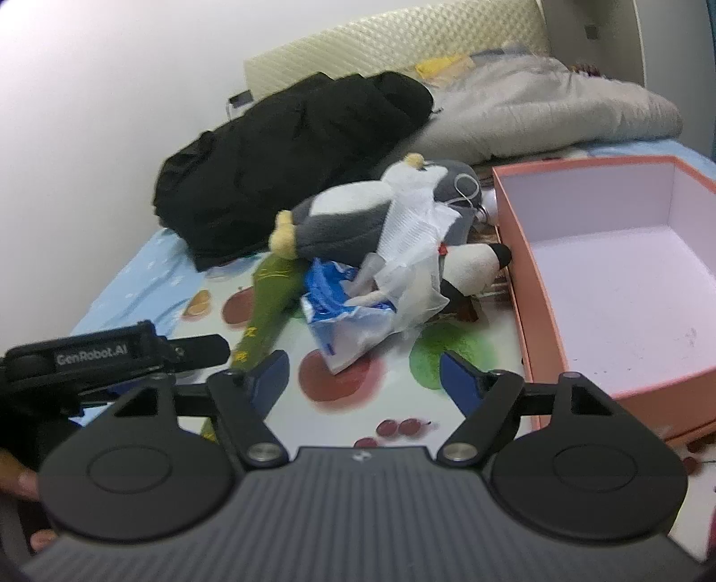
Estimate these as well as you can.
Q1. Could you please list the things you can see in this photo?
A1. I can see a black gripper, soft toys, crumpled plastic packaging, a box, a fruit-print surface, a puffy black bundle and bedding.

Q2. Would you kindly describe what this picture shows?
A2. A gripper is held over a fruit-patterned surface where soft toys and plastic packaging are piled beside an open container, with a bed in the background.

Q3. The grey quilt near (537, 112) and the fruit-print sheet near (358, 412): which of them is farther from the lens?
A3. grey quilt

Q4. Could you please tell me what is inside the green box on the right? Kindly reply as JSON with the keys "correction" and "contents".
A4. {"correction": "The box on the right is pink, not green.", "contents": "Nothing is visible inside it."}

